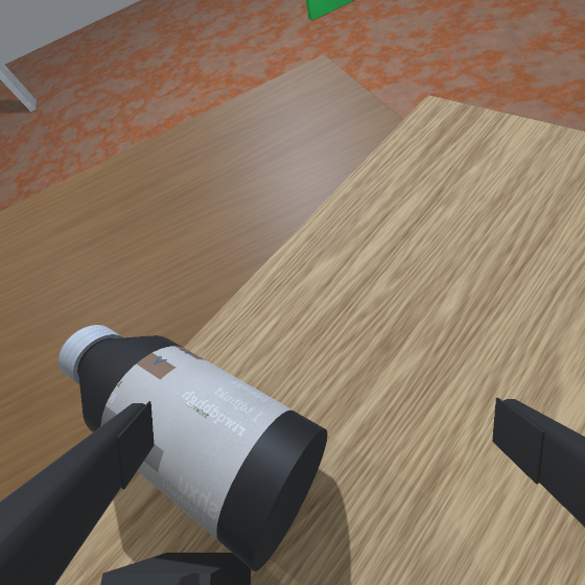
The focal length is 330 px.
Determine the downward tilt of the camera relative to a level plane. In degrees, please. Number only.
58
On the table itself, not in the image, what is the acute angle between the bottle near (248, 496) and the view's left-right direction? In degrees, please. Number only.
30
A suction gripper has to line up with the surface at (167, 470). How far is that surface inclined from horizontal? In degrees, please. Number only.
34
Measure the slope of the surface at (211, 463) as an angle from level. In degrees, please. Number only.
7
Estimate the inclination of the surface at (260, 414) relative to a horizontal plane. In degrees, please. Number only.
45
